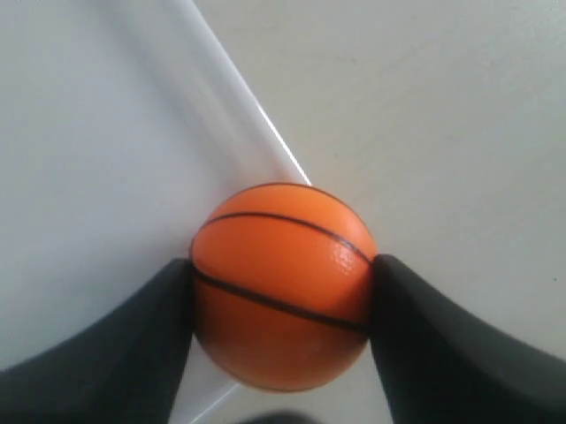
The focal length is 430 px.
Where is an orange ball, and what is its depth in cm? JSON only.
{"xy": [280, 287], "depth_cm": 10.3}
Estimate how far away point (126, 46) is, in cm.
14.5
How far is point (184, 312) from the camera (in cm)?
10.2
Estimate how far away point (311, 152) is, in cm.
16.4
